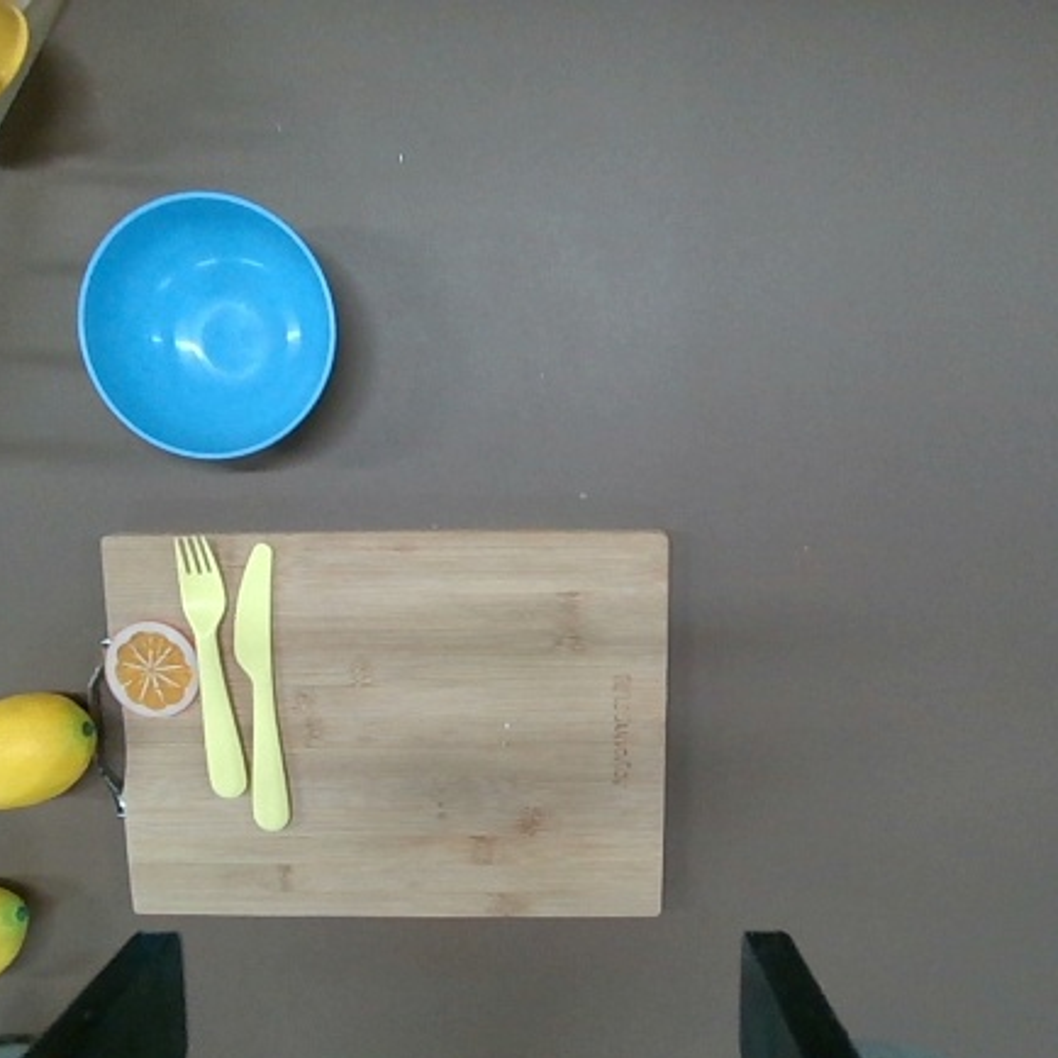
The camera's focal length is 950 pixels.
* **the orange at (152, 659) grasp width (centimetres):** 5
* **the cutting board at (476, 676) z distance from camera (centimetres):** 56
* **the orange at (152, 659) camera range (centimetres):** 55
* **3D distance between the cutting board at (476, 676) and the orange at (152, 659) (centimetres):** 19
